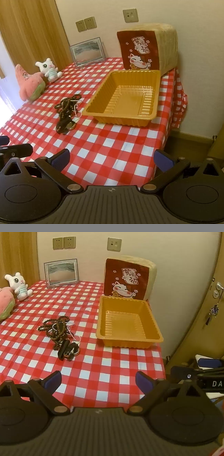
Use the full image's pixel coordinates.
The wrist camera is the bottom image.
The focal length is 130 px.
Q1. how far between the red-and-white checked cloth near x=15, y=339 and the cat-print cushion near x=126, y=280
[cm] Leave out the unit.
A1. 53.2

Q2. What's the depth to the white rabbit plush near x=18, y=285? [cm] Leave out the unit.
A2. 48.3

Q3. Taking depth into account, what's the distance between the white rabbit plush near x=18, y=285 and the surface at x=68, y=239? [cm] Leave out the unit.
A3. 42.9

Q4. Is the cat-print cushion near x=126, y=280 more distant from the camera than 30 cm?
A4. Yes.

